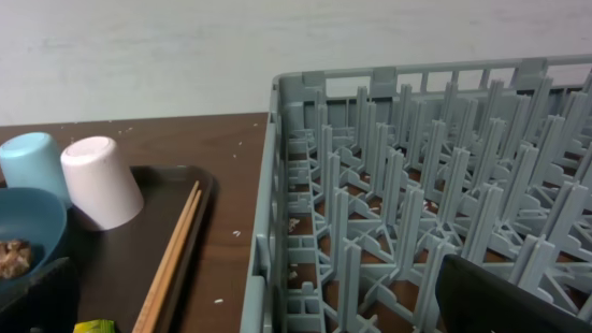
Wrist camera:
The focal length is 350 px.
Which way is the bowl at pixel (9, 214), left or right of the gripper jaws? Tell me briefly. -> Left, I think.
What's the along-axis gap between the gripper tips and the bowl, in cm? Tell me briefly. -> 23.8 centimetres more.
Are the gripper fingertips closer than 18 centimetres to the brown serving tray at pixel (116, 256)? -> No.
